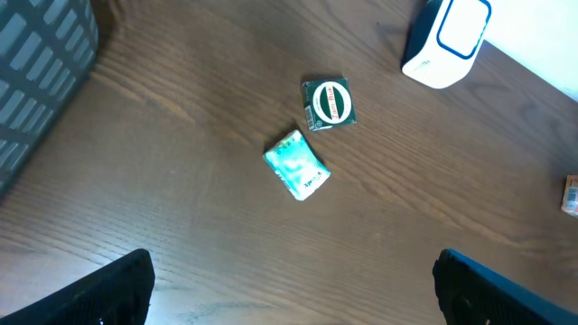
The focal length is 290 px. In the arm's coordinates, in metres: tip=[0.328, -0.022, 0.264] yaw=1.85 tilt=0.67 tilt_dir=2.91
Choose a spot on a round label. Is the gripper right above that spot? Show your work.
Round label: pixel (331, 98)
Going straight down, the gripper lands at: (207, 215)
Gap right in the picture: about 0.152 m
Gap up in the picture: about 0.153 m
Picture right, in the arm's axes = (cos(yaw), sin(yaw)) = (cos(1.85), sin(1.85)) = (-0.276, 0.961)
Picture up, in the arm's axes = (-sin(yaw), cos(yaw)) = (-0.961, -0.276)
Move = gap right * picture right + gap up * picture up = 0.152 * (-0.276, 0.961) + 0.153 * (-0.961, -0.276) = (-0.189, 0.104) m
Goal = tip + move = (0.328, -0.022) + (-0.189, 0.104) = (0.139, 0.082) m
Length of the move = sqrt((-0.189)^2 + 0.104^2) = 0.216 m
Lined up (within 0.02 m)? 0.216 >= 0.02, so no
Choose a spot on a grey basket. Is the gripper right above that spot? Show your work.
Grey basket: pixel (49, 31)
Going straight down, the gripper lands at: (207, 215)
Gap right in the picture: about -0.124 m
Gap up in the picture: about 0.134 m
Picture right, in the arm's axes = (cos(yaw), sin(yaw)) = (cos(1.85), sin(1.85)) = (-0.276, 0.961)
Picture up, in the arm's axes = (-sin(yaw), cos(yaw)) = (-0.961, -0.276)
Move = gap right * picture right + gap up * picture up = -0.124 * (-0.276, 0.961) + 0.134 * (-0.961, -0.276) = (-0.095, -0.156) m
Goal = tip + move = (0.328, -0.022) + (-0.095, -0.156) = (0.233, -0.178) m
Length of the move = sqrt((-0.095)^2 + (-0.156)^2) = 0.183 m
Lined up (within 0.02 m)? 0.183 >= 0.02, so no
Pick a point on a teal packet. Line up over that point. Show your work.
Teal packet: pixel (293, 162)
Going straight down, the gripper lands at: (207, 215)
Gap right in the picture: about 0.096 m
Gap up in the picture: about 0.064 m
Picture right, in the arm's axes = (cos(yaw), sin(yaw)) = (cos(1.85), sin(1.85)) = (-0.276, 0.961)
Picture up, in the arm's axes = (-sin(yaw), cos(yaw)) = (-0.961, -0.276)
Move = gap right * picture right + gap up * picture up = 0.096 * (-0.276, 0.961) + 0.064 * (-0.961, -0.276) = (-0.088, 0.075) m
Goal = tip + move = (0.328, -0.022) + (-0.088, 0.075) = (0.240, 0.053) m
Length of the move = sqrt((-0.088)^2 + 0.075^2) = 0.116 m
Lined up already (within 0.02 m)? 0.116 >= 0.02, so no
